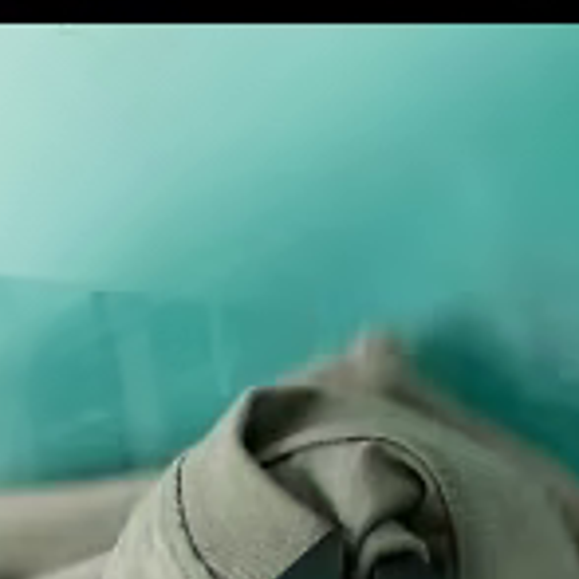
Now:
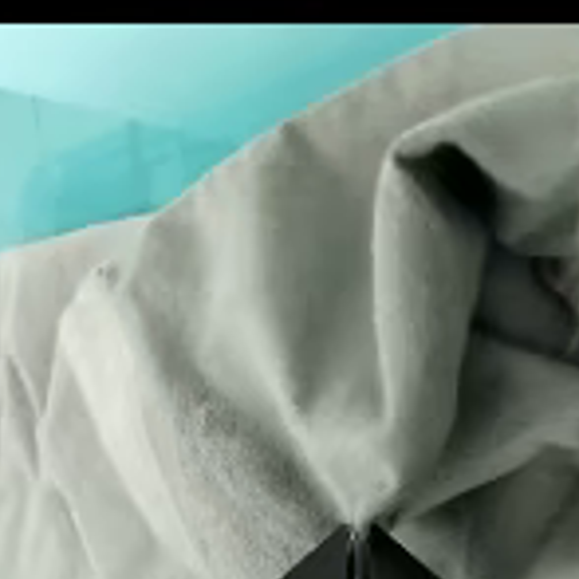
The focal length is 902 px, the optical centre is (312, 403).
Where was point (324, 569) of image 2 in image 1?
on the gripper
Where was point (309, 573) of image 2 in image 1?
on the gripper
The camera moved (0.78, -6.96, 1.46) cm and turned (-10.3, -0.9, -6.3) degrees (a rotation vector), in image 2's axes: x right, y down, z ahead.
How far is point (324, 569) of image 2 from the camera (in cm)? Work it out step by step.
In image 1: it moves with the camera, so can't triangulate
Estimated depth ~ 14.2 cm
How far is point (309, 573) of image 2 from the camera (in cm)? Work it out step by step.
In image 1: it moves with the camera, so can't triangulate
Estimated depth ~ 14.0 cm
